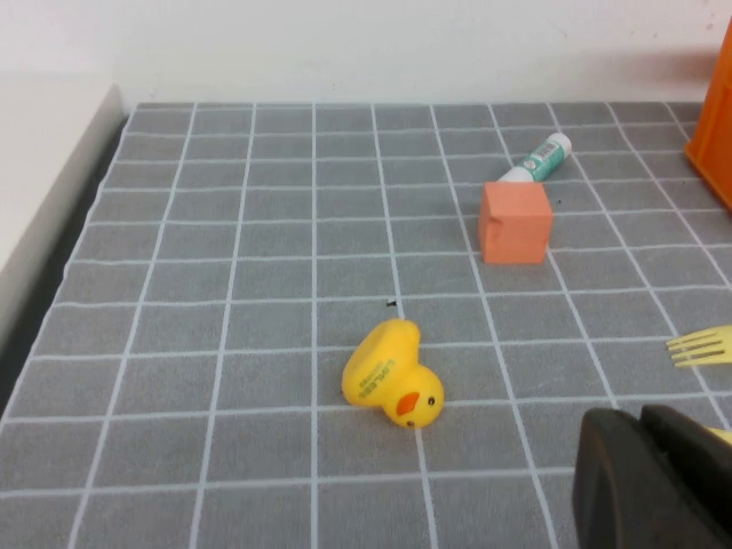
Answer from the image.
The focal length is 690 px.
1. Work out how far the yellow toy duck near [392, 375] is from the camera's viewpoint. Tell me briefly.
Along the camera's viewing axis, the yellow toy duck near [392, 375] is 32.4cm out.
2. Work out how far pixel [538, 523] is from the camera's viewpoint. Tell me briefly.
Along the camera's viewing axis, pixel [538, 523] is 29.9cm out.
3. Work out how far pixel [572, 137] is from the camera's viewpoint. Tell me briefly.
Along the camera's viewing axis, pixel [572, 137] is 55.7cm out.
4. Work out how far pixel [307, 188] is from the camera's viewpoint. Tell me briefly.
Along the camera's viewing axis, pixel [307, 188] is 50.1cm out.
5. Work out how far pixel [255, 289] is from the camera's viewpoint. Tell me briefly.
Along the camera's viewing axis, pixel [255, 289] is 41.4cm out.
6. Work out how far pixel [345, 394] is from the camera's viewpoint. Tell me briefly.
Along the camera's viewing axis, pixel [345, 394] is 33.7cm out.
